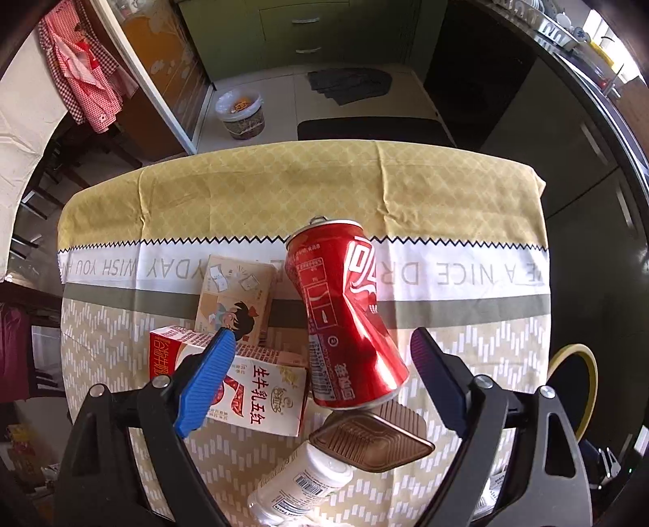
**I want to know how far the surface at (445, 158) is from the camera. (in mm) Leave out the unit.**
196

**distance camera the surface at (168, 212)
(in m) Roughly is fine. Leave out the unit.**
0.21

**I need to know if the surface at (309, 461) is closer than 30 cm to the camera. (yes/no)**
yes

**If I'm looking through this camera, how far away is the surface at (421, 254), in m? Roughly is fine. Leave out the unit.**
0.20

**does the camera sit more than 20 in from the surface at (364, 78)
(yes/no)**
yes

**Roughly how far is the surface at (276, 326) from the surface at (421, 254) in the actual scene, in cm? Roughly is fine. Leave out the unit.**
13

